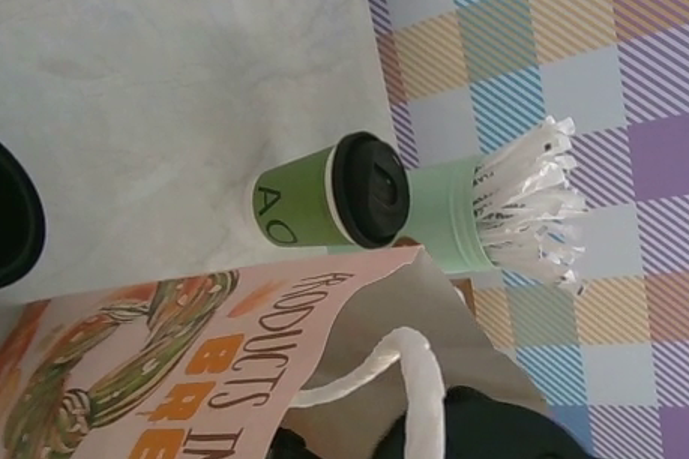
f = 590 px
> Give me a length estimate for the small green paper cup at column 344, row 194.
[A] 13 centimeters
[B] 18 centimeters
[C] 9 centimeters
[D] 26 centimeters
[A]
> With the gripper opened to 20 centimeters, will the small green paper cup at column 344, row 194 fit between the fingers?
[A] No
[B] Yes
[B]
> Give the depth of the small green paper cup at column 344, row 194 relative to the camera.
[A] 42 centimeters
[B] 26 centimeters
[A]
